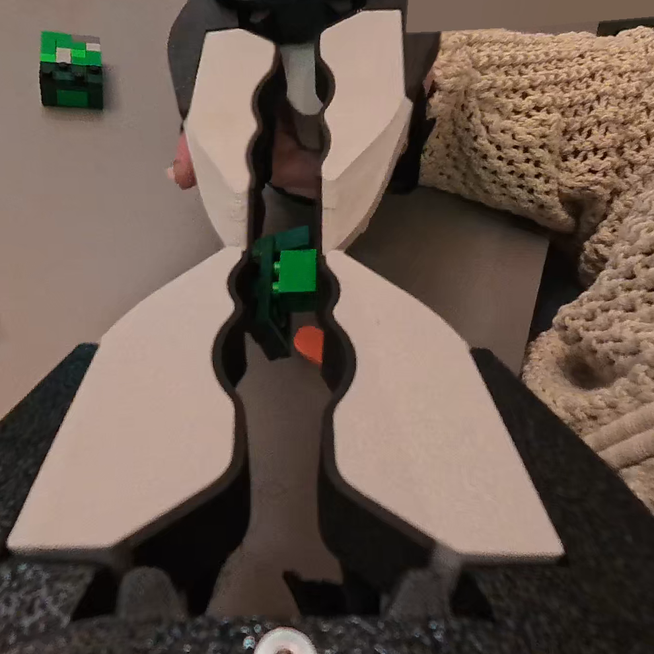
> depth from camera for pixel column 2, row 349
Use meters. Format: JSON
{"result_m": 0.194}
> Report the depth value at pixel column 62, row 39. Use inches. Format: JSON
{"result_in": 11.1}
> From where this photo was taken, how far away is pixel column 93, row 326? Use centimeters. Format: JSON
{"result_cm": 21.1}
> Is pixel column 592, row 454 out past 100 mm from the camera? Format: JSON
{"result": false}
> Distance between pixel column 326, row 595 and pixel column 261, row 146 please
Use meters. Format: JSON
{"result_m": 0.149}
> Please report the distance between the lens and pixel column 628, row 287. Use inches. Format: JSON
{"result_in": 7.8}
